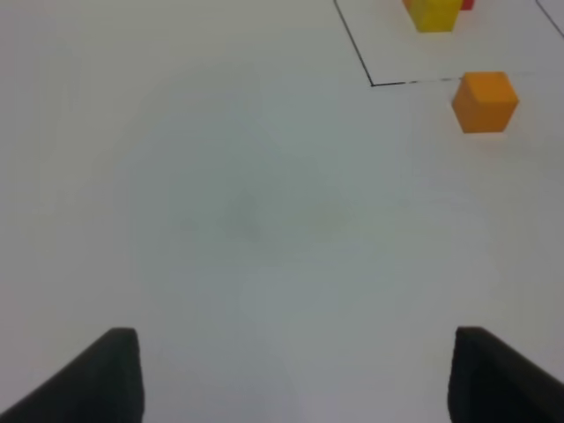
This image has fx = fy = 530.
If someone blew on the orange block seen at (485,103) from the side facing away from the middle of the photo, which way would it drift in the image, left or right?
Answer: Left.
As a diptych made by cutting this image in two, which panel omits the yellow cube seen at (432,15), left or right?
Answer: Left.
